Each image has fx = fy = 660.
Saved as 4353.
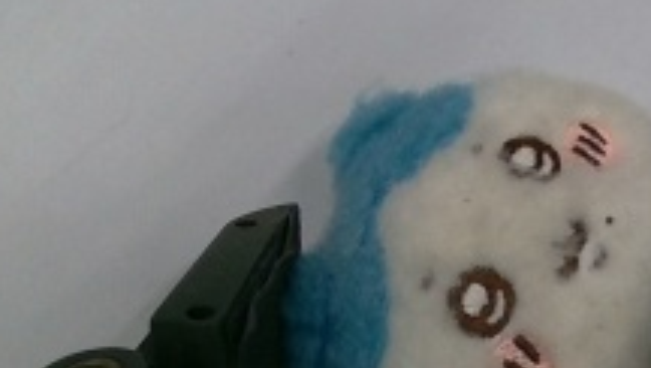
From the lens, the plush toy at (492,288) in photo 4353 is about 8 centimetres away.
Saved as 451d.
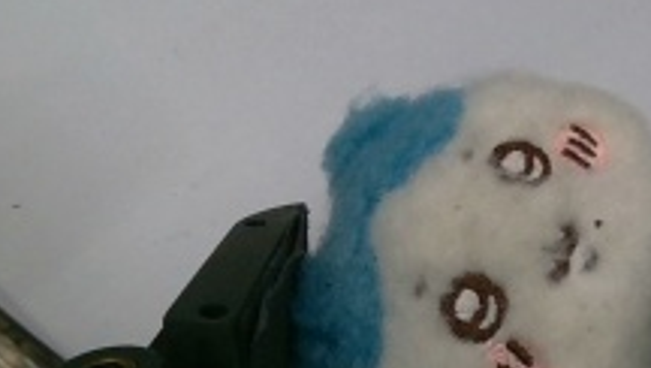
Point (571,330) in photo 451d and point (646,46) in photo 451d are 23 centimetres apart.
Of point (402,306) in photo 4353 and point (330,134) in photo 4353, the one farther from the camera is point (330,134) in photo 4353.
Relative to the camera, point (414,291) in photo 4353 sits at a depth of 8 centimetres.
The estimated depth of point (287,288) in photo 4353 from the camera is 9 centimetres.
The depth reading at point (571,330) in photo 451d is 6 centimetres.
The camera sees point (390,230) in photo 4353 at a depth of 7 centimetres.
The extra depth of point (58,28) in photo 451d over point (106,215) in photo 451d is 5 centimetres.
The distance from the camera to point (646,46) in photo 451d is 25 centimetres.
